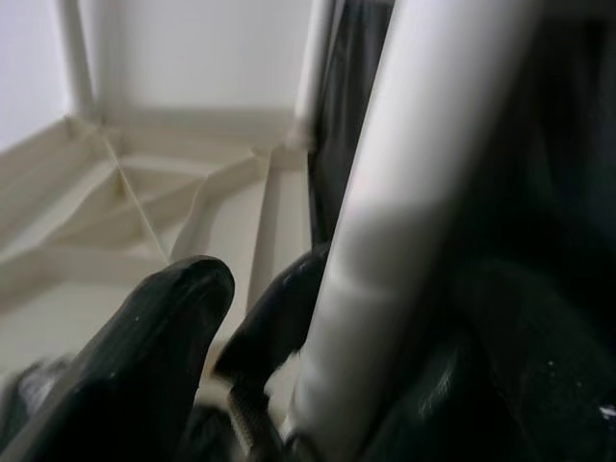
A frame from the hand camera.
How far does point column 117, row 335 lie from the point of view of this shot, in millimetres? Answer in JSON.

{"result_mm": 62}

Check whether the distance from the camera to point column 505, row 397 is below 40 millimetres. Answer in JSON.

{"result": false}

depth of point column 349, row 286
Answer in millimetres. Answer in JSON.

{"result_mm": 99}

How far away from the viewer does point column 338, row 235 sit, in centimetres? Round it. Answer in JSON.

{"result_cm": 10}

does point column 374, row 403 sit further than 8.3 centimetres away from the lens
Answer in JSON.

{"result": true}

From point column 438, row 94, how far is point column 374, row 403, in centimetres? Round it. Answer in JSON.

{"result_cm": 8}

